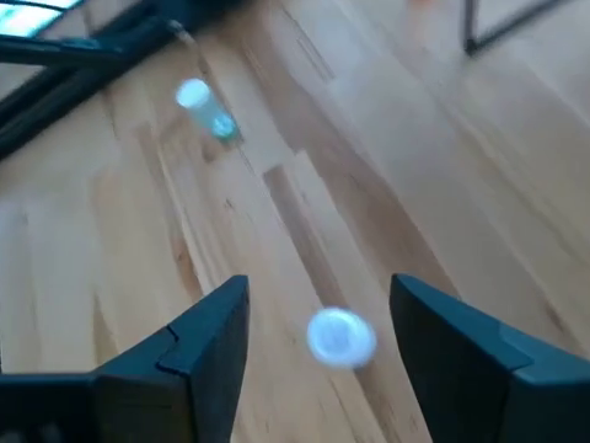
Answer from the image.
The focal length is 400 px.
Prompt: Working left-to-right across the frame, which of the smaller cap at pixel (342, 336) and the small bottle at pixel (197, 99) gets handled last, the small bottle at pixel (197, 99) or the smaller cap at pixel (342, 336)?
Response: The smaller cap.

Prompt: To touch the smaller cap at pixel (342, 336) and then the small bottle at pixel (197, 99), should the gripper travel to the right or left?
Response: Left.

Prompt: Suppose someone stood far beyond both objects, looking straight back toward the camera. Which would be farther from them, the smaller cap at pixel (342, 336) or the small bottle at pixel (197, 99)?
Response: The smaller cap.

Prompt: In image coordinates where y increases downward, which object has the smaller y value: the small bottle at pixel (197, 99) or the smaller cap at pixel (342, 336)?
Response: The small bottle.

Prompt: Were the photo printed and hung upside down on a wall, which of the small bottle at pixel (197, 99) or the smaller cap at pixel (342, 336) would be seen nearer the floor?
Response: The small bottle.

